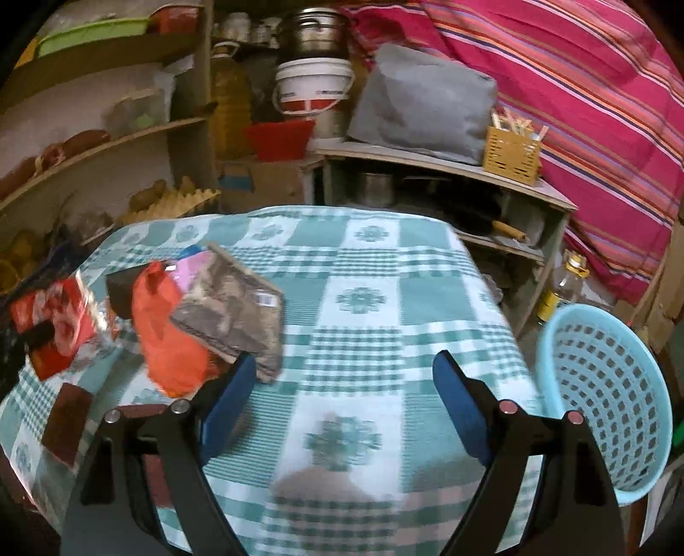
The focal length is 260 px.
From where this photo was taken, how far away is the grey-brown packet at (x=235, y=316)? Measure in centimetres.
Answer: Approx. 18.9 cm.
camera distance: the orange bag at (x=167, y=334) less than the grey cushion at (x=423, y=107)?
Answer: Yep.
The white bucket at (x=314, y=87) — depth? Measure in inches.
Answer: Approx. 29.4 in.
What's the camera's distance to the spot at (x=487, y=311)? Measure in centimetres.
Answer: Approx. 24.9 cm.
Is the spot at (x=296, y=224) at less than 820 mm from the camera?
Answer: Yep.
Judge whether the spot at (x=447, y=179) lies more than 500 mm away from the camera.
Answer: Yep.
